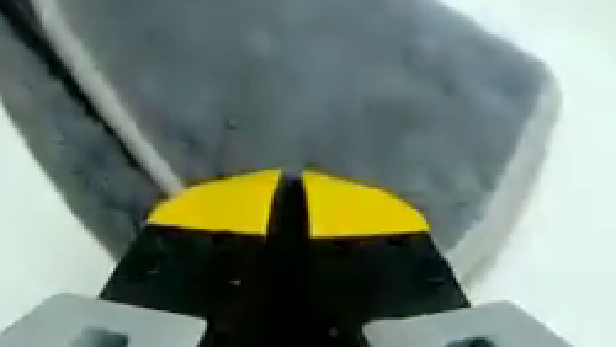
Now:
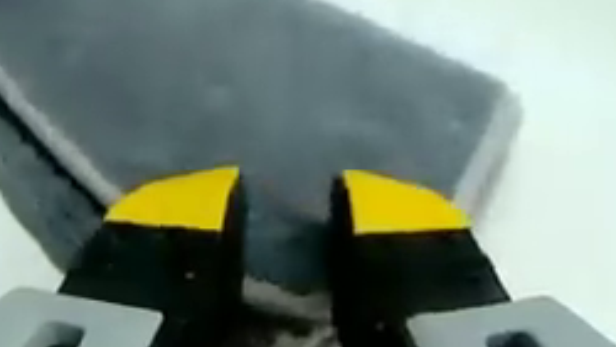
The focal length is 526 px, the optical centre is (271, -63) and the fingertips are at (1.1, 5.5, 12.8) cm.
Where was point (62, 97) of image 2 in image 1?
[98, 19]
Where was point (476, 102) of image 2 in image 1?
[522, 79]
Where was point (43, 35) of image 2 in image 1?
out of view
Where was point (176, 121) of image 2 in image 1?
[218, 70]
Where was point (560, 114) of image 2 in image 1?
[589, 107]
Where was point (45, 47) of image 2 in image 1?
out of view
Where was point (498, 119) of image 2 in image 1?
[542, 99]
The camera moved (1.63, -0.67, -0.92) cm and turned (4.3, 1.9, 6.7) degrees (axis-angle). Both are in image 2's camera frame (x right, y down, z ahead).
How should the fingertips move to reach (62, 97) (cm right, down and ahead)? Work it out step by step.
Match in image 1: (98, 19)
Lens distortion: too large to triangulate
Depth ≈ 14.1 cm
Right of the camera ≈ -6.1 cm
Down from the camera ≈ 4.7 cm
From the fingertips = (right, down, depth) − fingertips = (-6.1, 4.7, 14.1) − (1.1, 5.5, 12.8) = (-7.2, -0.8, 1.3) cm
Between the fingers? no
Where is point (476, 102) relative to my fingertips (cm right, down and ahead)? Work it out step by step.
Match in image 1: (522, 79)
Lens distortion: too large to triangulate
Depth ≈ 18.4 cm
Right of the camera ≈ 7.9 cm
Down from the camera ≈ 6.3 cm
From the fingertips = (right, down, depth) − fingertips = (7.9, 6.3, 18.4) − (1.1, 5.5, 12.8) = (6.8, 0.8, 5.6) cm
Between the fingers? no
